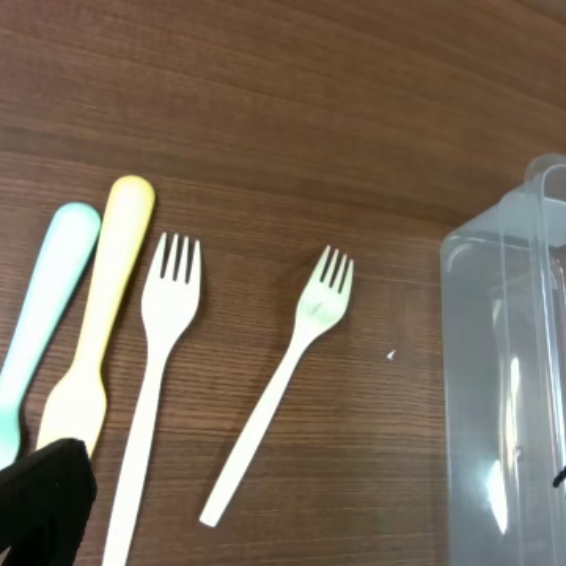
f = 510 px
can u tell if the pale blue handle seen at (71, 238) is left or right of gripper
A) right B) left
B

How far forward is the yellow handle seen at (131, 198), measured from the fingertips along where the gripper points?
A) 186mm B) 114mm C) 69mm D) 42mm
A

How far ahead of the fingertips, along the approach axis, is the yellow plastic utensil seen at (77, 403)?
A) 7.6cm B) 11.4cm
B

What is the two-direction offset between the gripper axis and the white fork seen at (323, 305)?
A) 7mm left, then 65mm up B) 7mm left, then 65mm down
B

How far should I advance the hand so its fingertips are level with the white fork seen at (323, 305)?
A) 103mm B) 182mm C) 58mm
B

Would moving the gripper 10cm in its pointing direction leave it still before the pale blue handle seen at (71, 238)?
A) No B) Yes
B

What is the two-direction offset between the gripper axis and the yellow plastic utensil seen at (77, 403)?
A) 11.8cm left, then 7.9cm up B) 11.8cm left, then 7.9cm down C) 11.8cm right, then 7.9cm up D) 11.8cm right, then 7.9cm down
B

